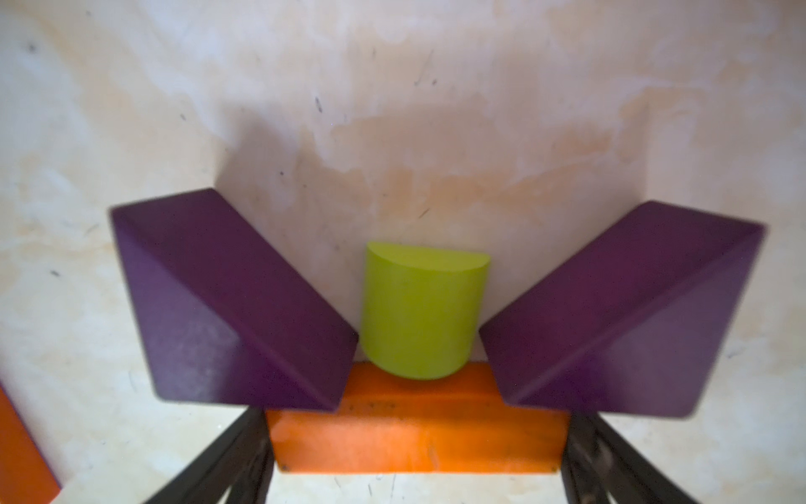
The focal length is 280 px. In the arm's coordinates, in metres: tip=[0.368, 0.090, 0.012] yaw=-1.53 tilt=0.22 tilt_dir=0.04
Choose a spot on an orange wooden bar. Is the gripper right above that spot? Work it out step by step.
Orange wooden bar: at (414, 437)
Going straight down, the gripper lands at: (405, 410)
Gap right in the image ≈ 0.003 m
Gap up in the image ≈ 0.003 m
Image right, in the arm's axes = (cos(yaw), sin(yaw)) = (cos(-1.53), sin(-1.53)) = (0.041, -0.999)
Image up, in the arm's axes = (-sin(yaw), cos(yaw)) = (0.999, 0.041)
Move = gap right * image right + gap up * image up = 0.003 * (0.041, -0.999) + 0.003 * (0.999, 0.041) = (0.003, -0.003) m
Target = tip + move = (0.368, 0.090) + (0.003, -0.003) = (0.371, 0.087) m
Distance to move = sqrt(0.003^2 + (-0.003)^2) = 0.004 m
Lined up (within 0.02 m)? 0.004 < 0.02, so yes
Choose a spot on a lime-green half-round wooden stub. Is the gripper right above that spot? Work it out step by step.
Lime-green half-round wooden stub: at (418, 309)
Going straight down, the gripper lands at: (405, 410)
Gap right in the image ≈ 0.003 m
Gap up in the image ≈ 0.042 m
Image right, in the arm's axes = (cos(yaw), sin(yaw)) = (cos(-1.53), sin(-1.53)) = (0.041, -0.999)
Image up, in the arm's axes = (-sin(yaw), cos(yaw)) = (0.999, 0.041)
Move = gap right * image right + gap up * image up = 0.003 * (0.041, -0.999) + 0.042 * (0.999, 0.041) = (0.042, -0.001) m
Target = tip + move = (0.368, 0.090) + (0.042, -0.001) = (0.410, 0.089) m
Distance to move = sqrt(0.042^2 + (-0.001)^2) = 0.042 m
Lined up (within 0.02 m)? 0.042 >= 0.02, so no
